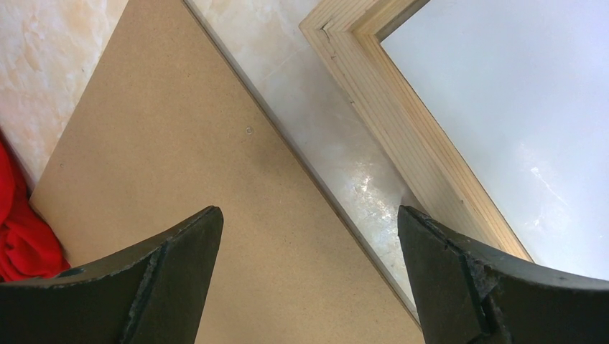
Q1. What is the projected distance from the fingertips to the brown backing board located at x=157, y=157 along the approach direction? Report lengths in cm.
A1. 6.1

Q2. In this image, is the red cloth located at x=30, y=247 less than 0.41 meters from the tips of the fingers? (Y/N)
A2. Y

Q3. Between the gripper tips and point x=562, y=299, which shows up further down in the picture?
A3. point x=562, y=299

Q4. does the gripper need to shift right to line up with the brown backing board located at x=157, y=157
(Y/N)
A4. N

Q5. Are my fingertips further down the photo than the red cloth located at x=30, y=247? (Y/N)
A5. N

